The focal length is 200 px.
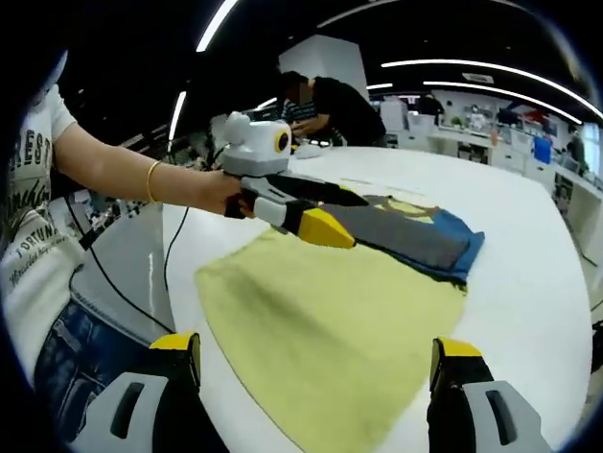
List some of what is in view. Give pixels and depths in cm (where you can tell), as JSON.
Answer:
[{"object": "garment", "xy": [330, 304], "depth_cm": 22.2}, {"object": "white table", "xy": [531, 256]}]

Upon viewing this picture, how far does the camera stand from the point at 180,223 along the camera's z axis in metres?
0.633

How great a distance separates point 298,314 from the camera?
0.723 feet

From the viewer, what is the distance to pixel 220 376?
162 millimetres

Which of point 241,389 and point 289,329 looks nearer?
point 241,389

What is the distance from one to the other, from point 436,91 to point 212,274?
5.578m

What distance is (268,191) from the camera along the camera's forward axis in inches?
8.06

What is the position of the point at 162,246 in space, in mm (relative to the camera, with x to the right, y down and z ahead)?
(-417, 50, 505)

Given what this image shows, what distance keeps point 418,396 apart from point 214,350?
0.733ft

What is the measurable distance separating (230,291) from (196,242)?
0.821 feet

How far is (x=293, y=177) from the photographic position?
28.4 centimetres

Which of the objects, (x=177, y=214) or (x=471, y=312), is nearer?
(x=471, y=312)

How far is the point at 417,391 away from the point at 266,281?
23.6cm

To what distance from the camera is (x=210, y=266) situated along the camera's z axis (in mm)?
347

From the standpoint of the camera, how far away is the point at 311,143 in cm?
123.4

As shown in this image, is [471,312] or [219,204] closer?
[471,312]

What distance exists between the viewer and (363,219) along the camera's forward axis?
1.227ft

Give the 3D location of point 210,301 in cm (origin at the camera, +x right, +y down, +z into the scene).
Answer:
(-13.7, 10.9, 26.7)
